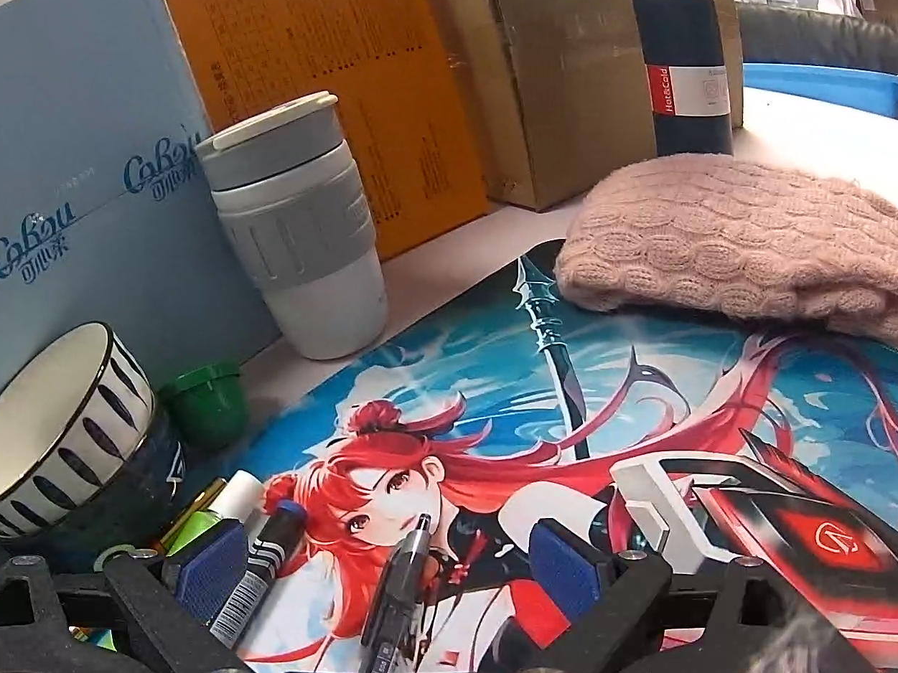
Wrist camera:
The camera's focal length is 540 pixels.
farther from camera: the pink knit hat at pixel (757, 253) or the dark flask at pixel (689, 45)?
the dark flask
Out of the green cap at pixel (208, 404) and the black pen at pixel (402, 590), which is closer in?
the black pen
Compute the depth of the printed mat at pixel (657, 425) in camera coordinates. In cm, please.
20.7 cm
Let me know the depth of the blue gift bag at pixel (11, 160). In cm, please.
20.6 cm
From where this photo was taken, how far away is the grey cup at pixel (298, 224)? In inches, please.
10.2 in
